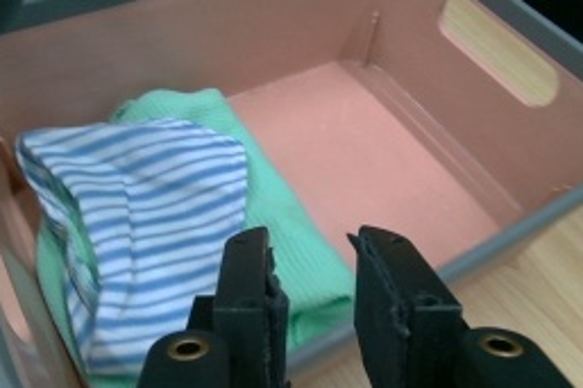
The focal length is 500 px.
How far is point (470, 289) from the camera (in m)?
0.26
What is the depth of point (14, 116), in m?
0.24
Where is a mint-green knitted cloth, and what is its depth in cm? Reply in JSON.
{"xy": [316, 277], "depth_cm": 21.3}
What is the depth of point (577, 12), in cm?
129.5
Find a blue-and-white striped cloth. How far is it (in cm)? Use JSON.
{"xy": [139, 182], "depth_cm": 24.2}
